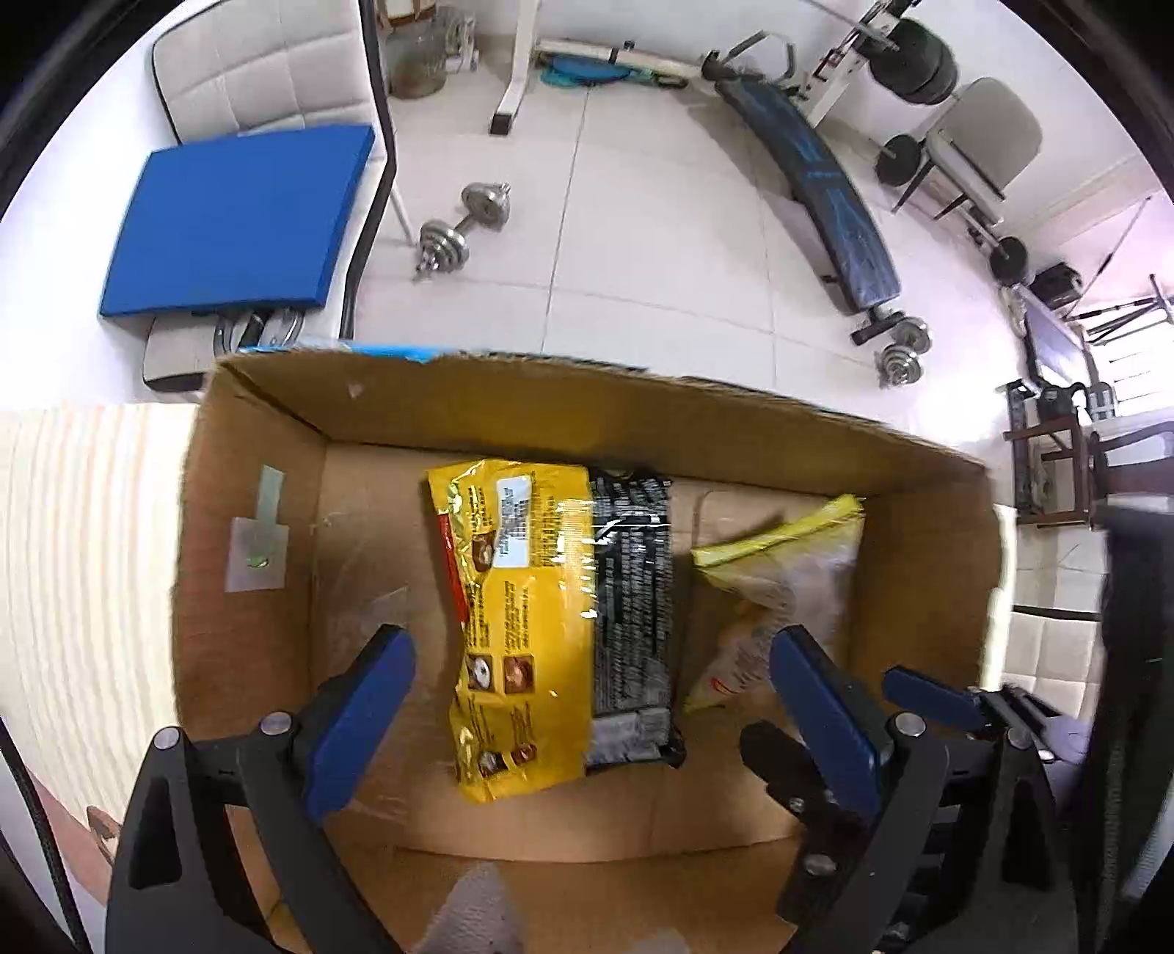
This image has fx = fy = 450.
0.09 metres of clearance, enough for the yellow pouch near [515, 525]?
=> yes
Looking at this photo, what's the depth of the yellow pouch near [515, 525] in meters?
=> roughly 0.186 metres
